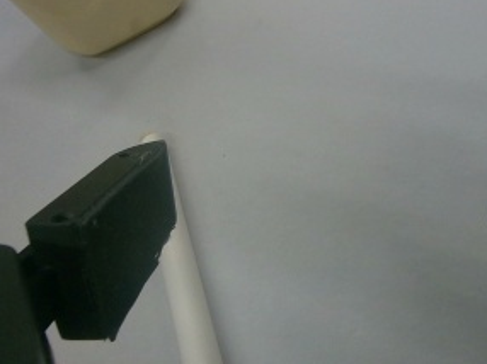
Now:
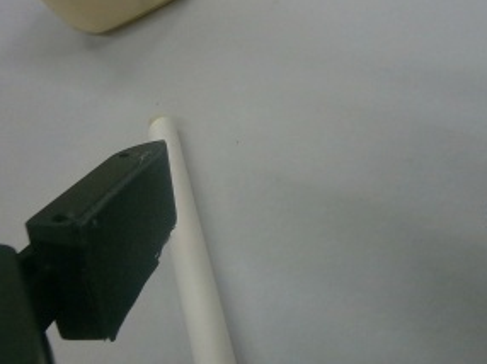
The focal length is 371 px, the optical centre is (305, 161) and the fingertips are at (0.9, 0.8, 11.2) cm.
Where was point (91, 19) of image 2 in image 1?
[84, 42]
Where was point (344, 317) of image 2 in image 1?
[331, 318]
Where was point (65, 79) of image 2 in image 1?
[60, 99]
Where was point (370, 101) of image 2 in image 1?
[358, 111]
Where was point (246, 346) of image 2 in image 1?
[233, 348]
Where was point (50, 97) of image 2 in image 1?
[45, 117]
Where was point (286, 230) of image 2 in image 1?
[274, 237]
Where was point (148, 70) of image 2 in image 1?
[139, 89]
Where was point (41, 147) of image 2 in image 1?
[37, 164]
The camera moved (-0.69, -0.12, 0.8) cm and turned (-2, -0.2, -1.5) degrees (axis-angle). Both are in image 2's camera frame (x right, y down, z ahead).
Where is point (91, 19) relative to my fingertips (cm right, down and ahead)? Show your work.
Match in image 1: (84, 42)
Lens distortion: small
Without the rotation = (84, 42) rotated by (2, 0.2, 1.5) degrees = (86, 22)
Shift in x = 86 − 91 = -5 px, too small to triangulate
Depth by eye ≈ 19.4 cm
Right of the camera = (x − centre x) × depth / focal length = (91 − 305) × 19.4 / 371 = -11.2 cm
Down from the camera = (y − centre y) × depth / focal length = (19 − 161) × 19.4 / 371 = -7.4 cm
From the fingertips = (right, down, depth) − fingertips = (-11.2, -7.4, 19.4) − (0.9, 0.8, 11.2) = (-12.1, -8.2, 8.2) cm
Between the fingers? no
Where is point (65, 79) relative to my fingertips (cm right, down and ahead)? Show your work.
Match in image 1: (60, 99)
Lens distortion: small
Without the rotation = (60, 99) rotated by (2, 0.2, 1.5) degrees = (62, 79)
Shift in x = 62 − 65 = -3 px, too small to triangulate
Depth by eye ≈ 20.0 cm
Right of the camera ≈ -13.1 cm
Down from the camera ≈ -4.5 cm
From the fingertips = (right, down, depth) − fingertips = (-13.1, -4.5, 20.0) − (0.9, 0.8, 11.2) = (-14.0, -5.3, 8.8) cm
Between the fingers? no
